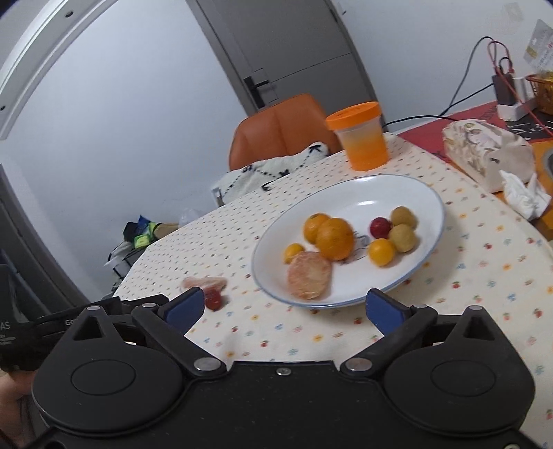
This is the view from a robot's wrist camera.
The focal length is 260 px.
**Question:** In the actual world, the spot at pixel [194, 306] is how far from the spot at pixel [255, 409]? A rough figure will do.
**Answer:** 82 mm

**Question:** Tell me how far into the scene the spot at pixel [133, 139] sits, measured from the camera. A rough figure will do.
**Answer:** 1635 mm

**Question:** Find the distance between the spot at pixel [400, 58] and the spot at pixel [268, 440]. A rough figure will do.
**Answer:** 1453 mm

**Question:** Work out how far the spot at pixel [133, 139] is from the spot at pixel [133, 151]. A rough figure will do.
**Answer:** 93 mm

